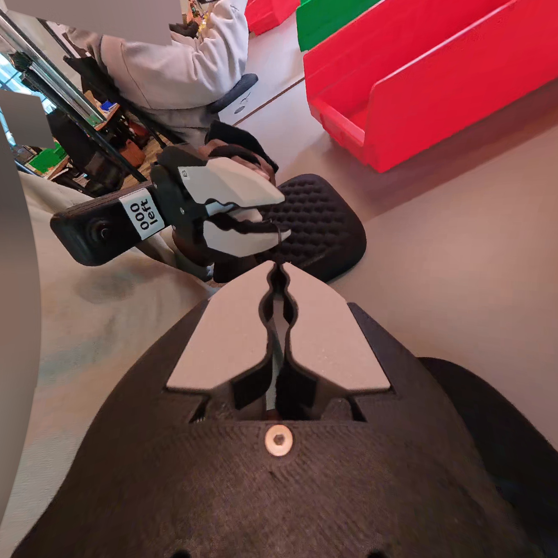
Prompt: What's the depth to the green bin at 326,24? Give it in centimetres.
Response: Approximately 55.0 cm

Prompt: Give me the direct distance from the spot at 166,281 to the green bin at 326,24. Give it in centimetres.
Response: Approximately 71.1 cm

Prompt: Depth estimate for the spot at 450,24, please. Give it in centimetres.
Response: Approximately 34.3 cm

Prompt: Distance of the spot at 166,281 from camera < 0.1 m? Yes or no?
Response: No

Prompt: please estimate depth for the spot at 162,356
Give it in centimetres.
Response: Approximately 7.2 cm

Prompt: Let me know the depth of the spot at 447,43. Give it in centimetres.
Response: Approximately 19.5 cm

